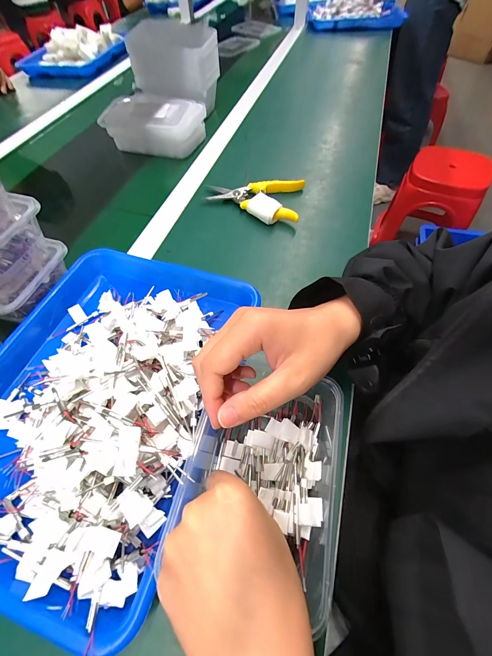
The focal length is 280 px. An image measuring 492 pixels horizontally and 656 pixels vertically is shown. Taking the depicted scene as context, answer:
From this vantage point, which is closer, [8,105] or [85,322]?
[85,322]

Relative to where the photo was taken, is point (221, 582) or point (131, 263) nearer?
point (221, 582)

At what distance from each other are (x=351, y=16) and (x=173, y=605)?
1539mm

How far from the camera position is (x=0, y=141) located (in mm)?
852

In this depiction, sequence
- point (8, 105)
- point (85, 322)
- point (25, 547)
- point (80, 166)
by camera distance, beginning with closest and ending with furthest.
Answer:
point (25, 547)
point (85, 322)
point (8, 105)
point (80, 166)

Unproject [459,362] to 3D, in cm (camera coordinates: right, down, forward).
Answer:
(14.7, 2.4, 19.5)

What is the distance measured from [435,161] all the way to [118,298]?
1.194 m

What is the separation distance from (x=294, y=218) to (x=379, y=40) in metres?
1.063

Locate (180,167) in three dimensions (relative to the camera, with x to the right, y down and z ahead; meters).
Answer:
(-0.132, -0.326, 0.580)

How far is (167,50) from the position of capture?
553 mm

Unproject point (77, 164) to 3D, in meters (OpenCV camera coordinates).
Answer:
(-0.746, -0.728, 1.268)

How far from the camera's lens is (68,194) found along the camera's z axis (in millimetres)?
1042

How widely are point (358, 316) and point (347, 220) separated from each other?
11.45 inches

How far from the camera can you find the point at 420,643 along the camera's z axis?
0.540 ft

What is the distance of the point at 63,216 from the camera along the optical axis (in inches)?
43.31

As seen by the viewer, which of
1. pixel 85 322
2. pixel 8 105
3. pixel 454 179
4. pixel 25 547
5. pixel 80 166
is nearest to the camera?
pixel 25 547

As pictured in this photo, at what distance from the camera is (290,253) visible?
41.3 cm

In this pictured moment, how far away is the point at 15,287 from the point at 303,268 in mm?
357

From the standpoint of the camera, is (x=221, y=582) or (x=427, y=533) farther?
(x=427, y=533)

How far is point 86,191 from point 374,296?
1.568 m

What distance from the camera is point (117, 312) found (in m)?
0.326

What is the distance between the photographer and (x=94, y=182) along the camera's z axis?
1352 millimetres

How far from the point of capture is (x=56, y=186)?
100.7cm
